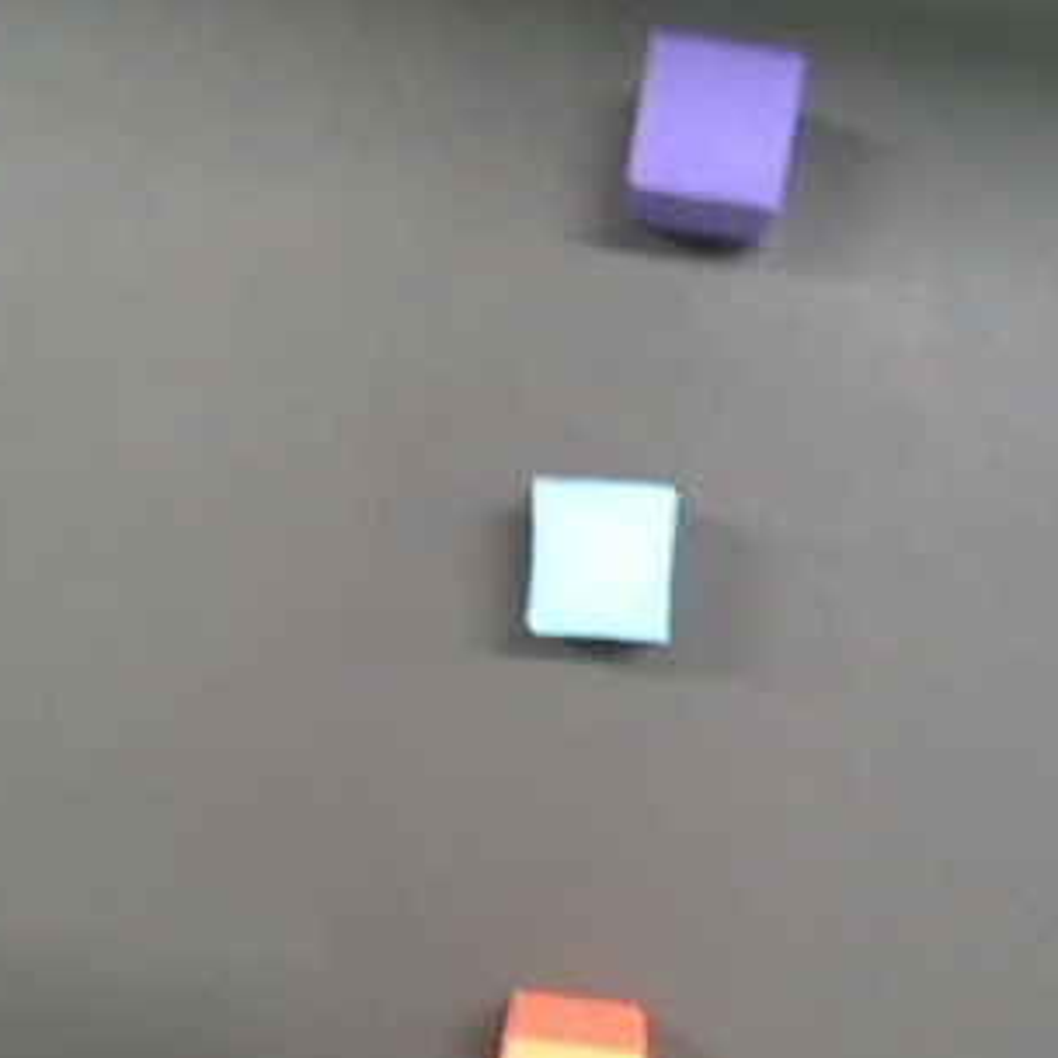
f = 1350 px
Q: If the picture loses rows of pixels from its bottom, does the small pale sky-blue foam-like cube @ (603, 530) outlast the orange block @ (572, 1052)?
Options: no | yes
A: yes
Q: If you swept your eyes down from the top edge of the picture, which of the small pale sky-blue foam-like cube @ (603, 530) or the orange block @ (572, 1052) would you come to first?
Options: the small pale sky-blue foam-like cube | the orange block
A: the small pale sky-blue foam-like cube
